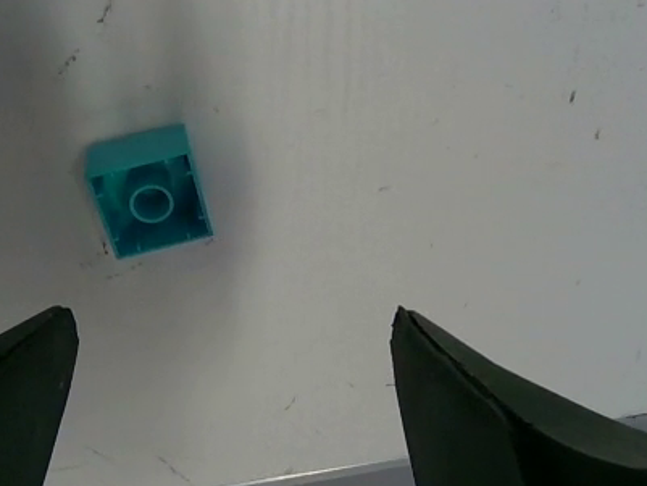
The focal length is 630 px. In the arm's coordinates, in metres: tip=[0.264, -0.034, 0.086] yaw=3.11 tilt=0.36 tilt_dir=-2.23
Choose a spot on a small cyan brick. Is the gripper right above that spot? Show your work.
Small cyan brick: pixel (149, 191)
Going straight down, the gripper lands at: (198, 195)
Gap right in the image ~ -0.015 m
Gap up in the image ~ 0.001 m
Image right, in the arm's axes = (cos(yaw), sin(yaw)) = (cos(3.11), sin(3.11)) = (-1.000, 0.032)
Image up, in the arm's axes = (-sin(yaw), cos(yaw)) = (-0.032, -1.000)
Move = gap right * image right + gap up * image up = -0.015 * (-1.000, 0.032) + 0.001 * (-0.032, -1.000) = (0.015, -0.001) m
New position = tip + move = (0.264, -0.034) + (0.015, -0.001) = (0.279, -0.035) m
Distance to move = sqrt(0.015**2 + (-0.001)**2) = 0.015 m
Lined up (within 0.02 m)? 0.015 < 0.02, so yes
